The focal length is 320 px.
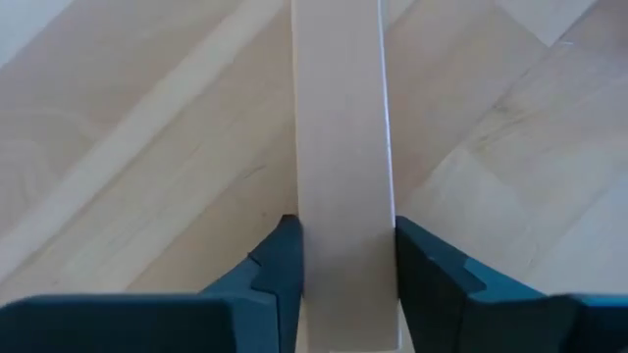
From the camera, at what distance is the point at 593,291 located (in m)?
0.091

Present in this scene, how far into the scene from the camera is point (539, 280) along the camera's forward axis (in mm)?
92

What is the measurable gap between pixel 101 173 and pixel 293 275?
67mm

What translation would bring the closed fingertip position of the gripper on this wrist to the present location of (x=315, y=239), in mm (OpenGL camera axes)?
(-10, 2, 17)

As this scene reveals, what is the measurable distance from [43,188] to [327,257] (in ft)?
0.294

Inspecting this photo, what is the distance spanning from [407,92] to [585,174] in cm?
5.7

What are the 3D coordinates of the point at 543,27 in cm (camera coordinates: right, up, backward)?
(6.7, 4.5, -9.3)

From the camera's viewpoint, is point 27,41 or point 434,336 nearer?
point 434,336

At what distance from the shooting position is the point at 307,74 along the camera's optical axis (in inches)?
3.72

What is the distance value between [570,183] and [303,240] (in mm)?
80

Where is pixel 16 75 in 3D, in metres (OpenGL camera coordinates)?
(-0.093, 0.032, -0.098)

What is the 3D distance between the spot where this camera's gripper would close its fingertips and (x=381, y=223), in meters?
0.020

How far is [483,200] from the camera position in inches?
3.66

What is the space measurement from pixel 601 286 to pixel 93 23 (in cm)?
17.2

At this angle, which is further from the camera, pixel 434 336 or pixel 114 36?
pixel 114 36

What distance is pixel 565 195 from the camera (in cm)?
9.2

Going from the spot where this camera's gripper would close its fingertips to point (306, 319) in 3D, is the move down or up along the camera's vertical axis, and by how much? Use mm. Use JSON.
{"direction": "down", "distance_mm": 21}

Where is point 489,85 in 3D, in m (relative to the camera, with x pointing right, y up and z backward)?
(0.051, 0.028, -0.093)

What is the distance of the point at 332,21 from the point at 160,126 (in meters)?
0.061

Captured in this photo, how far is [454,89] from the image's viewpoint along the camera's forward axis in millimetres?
94

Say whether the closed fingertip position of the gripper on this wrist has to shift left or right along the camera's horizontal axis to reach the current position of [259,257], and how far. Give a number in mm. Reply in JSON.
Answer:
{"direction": "left", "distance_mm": 24}

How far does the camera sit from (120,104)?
9.7 centimetres

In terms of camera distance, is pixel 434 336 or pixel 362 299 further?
pixel 362 299

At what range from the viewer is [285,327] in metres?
0.075

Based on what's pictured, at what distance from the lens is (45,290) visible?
9.6 centimetres
